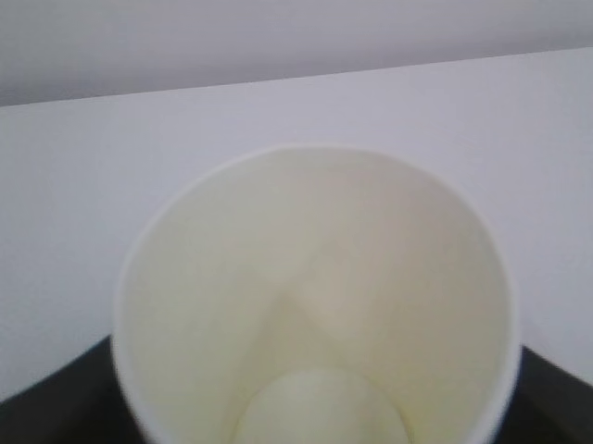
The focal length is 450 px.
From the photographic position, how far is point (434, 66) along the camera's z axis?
1.111 feet

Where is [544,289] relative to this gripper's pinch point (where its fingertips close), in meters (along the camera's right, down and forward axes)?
(0.093, 0.000, 0.057)

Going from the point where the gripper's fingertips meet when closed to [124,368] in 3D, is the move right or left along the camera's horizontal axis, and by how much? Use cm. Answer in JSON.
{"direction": "left", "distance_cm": 3.3}

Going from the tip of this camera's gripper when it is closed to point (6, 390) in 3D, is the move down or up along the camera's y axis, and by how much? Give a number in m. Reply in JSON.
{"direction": "down", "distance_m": 0.030}

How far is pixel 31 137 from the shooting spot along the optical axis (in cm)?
27.7

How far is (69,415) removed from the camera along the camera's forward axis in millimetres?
68

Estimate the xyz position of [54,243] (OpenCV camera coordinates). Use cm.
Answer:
(-10.8, 1.7, 20.5)

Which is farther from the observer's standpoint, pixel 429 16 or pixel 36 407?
pixel 429 16

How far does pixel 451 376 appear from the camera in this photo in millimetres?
103

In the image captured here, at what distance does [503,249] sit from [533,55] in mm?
219

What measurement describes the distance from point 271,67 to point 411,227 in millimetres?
285

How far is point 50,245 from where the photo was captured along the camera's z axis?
0.671 feet

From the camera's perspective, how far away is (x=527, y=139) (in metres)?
0.26

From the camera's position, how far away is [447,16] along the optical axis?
351mm

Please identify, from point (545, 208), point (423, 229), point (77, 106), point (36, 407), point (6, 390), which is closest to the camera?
point (36, 407)

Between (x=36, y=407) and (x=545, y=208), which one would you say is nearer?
(x=36, y=407)

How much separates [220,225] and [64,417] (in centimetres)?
4.6

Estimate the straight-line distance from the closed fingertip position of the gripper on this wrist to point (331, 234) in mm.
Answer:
26

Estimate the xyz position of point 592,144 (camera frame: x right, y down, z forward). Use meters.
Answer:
(0.161, -0.034, 0.250)

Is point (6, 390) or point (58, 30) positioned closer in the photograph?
point (6, 390)

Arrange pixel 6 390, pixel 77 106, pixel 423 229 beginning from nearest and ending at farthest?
pixel 423 229 < pixel 6 390 < pixel 77 106

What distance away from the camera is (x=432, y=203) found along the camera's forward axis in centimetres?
9.9

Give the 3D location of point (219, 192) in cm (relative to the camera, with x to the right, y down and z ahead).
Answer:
(-1.6, -0.3, 9.7)

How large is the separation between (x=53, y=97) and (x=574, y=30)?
1.375ft

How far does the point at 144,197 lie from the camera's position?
0.750ft

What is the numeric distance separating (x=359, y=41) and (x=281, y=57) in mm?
62

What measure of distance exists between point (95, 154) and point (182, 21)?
0.411 feet
